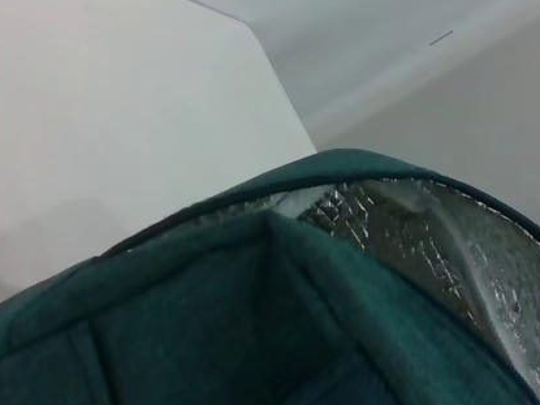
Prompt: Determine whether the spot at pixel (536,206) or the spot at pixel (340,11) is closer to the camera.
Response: The nearer one is the spot at pixel (340,11).

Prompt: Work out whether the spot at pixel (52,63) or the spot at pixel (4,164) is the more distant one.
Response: The spot at pixel (52,63), I'd say.

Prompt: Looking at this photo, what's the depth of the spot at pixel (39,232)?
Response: Looks like 382 millimeters.

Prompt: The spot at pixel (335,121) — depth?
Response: Around 1390 millimeters.

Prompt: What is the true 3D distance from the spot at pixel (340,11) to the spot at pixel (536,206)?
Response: Around 703 millimeters.

